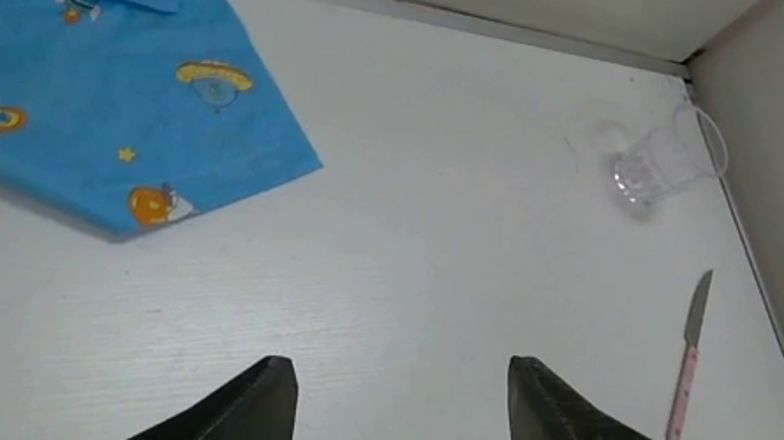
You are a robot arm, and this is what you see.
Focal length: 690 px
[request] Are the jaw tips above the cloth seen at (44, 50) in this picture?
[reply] no
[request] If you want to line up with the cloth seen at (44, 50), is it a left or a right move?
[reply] left
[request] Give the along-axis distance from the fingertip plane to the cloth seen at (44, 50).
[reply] 32.1 cm
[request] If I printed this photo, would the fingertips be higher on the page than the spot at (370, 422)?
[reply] yes
